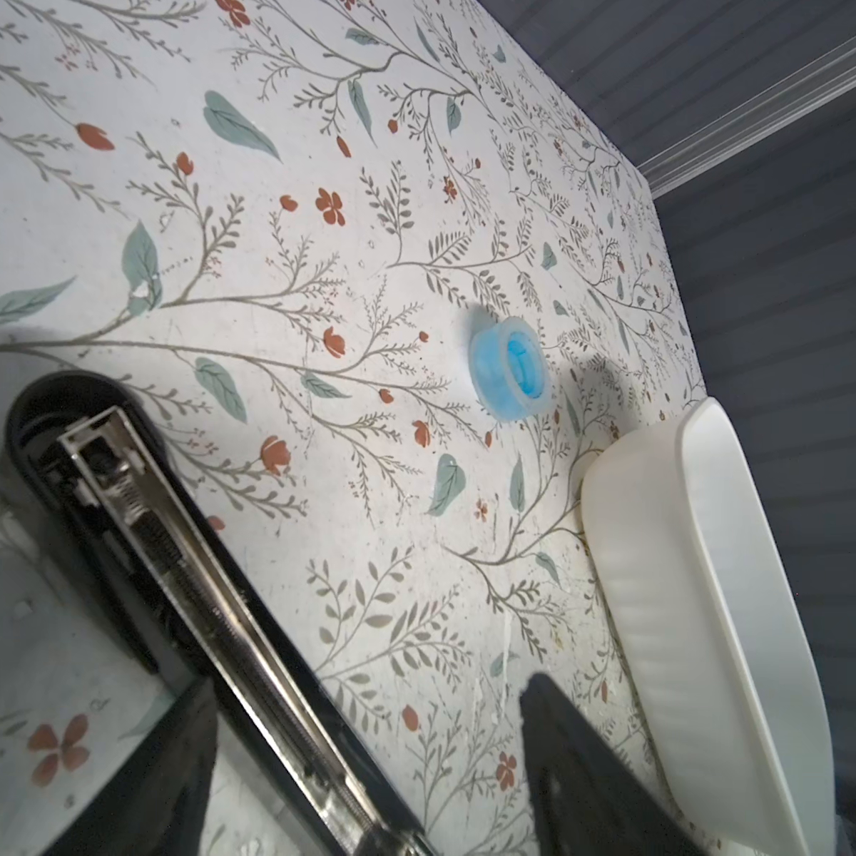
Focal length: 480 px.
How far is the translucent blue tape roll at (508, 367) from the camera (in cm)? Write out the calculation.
True span ~ 4.7 cm
Opposite edges: (494, 325), (523, 417)
Span in pixels = sqrt((523 - 494)**2 + (417 - 325)**2) = 96 px
Depth = focal length * true span / span in pixels = 480 * 4.7 / 96 = 23.5 cm
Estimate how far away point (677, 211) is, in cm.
70.4
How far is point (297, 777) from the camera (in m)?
0.116
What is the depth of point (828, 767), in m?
0.318
